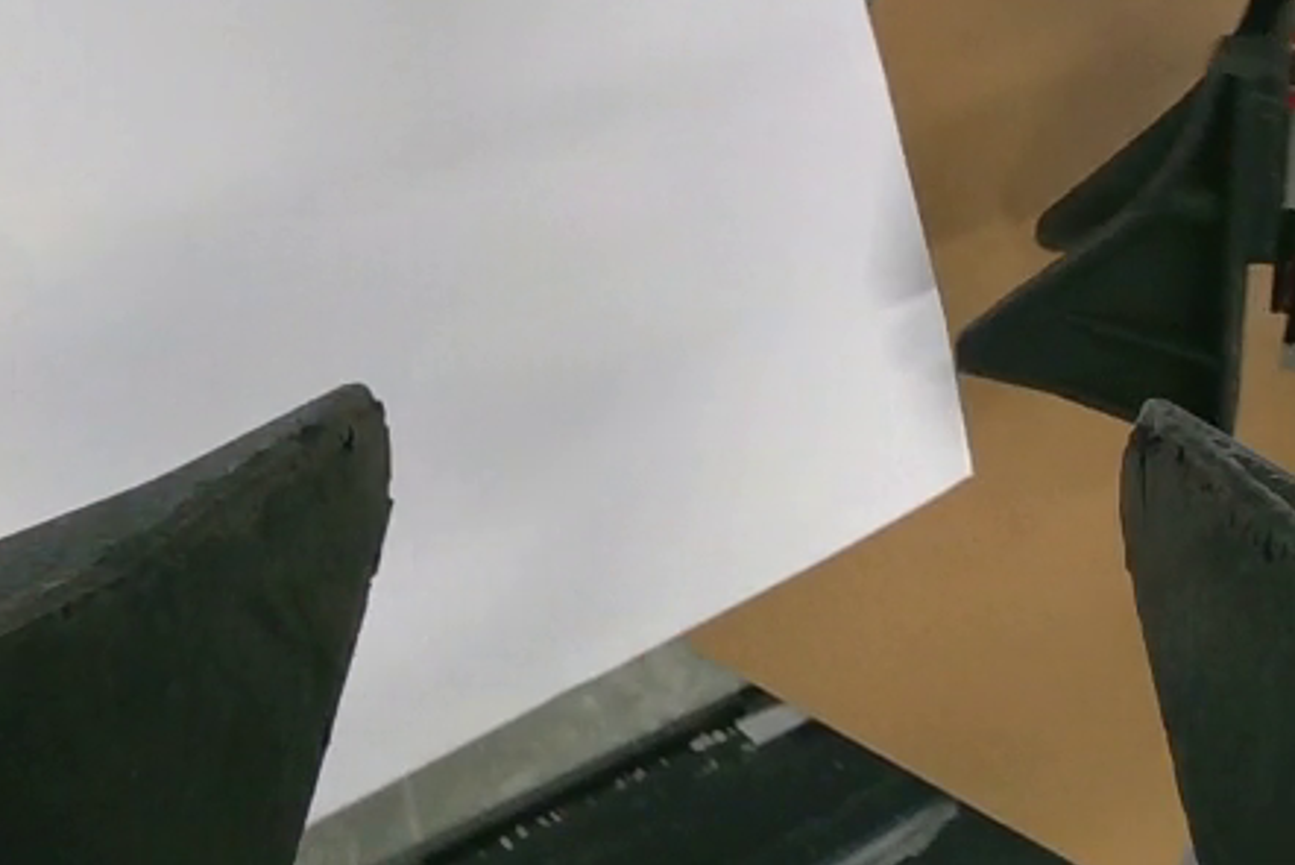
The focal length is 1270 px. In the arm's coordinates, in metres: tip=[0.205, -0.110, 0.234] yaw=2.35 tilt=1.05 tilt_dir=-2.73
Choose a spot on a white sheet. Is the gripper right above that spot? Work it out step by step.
White sheet: pixel (218, 13)
Going straight down, the gripper lands at: (335, 370)
Gap right in the picture ≈ -0.033 m
Gap up in the picture ≈ 0.092 m
Picture right, in the arm's axes = (cos(yaw), sin(yaw)) = (cos(2.35), sin(2.35)) = (-0.703, 0.711)
Picture up, in the arm's axes = (-sin(yaw), cos(yaw)) = (-0.711, -0.703)
Move = gap right × picture right + gap up × picture up = -0.033 × (-0.703, 0.711) + 0.092 × (-0.711, -0.703) = (-0.042, -0.088) m
Target = tip + move = (0.205, -0.110) + (-0.042, -0.088) = (0.163, -0.198) m
Length of the move = √((-0.042)² + (-0.088)²) = 0.098 m
Lined up (within 0.02 m)? 0.098 ≥ 0.02, so no
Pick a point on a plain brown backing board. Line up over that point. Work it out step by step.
Plain brown backing board: pixel (950, 643)
Going straight down, the gripper lands at: (335, 370)
Gap right in the picture ≈ 0.210 m
Gap up in the picture ≈ -0.095 m
Picture right, in the arm's axes = (cos(yaw), sin(yaw)) = (cos(2.35), sin(2.35)) = (-0.703, 0.711)
Picture up, in the arm's axes = (-sin(yaw), cos(yaw)) = (-0.711, -0.703)
Move = gap right × picture right + gap up × picture up = 0.210 × (-0.703, 0.711) + (-0.095) × (-0.711, -0.703) = (-0.080, 0.216) m
Target = tip + move = (0.205, -0.110) + (-0.080, 0.216) = (0.125, 0.106) m
Length of the move = √((-0.080)² + 0.216²) = 0.230 m
Lined up already (within 0.02 m)? 0.230 ≥ 0.02, so no
